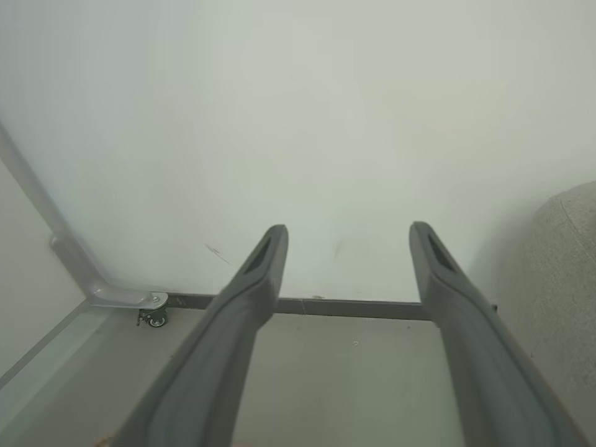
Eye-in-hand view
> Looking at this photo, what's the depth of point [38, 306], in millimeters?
about 667 millimeters
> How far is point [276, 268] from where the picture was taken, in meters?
about 0.095 meters
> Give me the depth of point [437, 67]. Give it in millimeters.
about 345 millimeters
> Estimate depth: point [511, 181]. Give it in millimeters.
about 392 millimeters
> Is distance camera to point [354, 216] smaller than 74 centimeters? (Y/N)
Y
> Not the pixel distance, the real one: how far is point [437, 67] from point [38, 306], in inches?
about 33.0 inches
